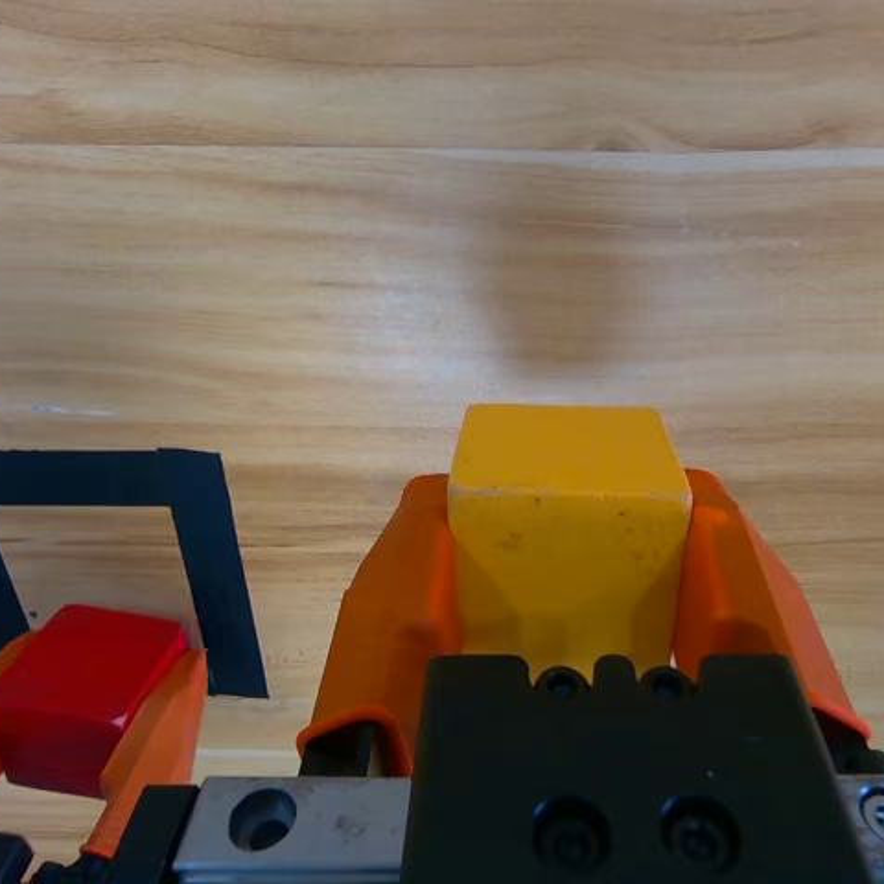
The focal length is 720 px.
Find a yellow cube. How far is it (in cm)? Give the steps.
Position in the image: (571, 498)
Edge pixels: (455, 541), (684, 541)
Size in pixels = 684 - 455 = 229 px
True size ≈ 3.8 cm
Depth = focal length * true size / size in pixels = 720 * 3.8 / 229 = 11.9 cm
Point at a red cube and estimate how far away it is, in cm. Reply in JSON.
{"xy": [59, 709], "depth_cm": 20.0}
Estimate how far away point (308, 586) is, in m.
0.245
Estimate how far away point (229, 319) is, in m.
0.203
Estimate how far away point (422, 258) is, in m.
0.195
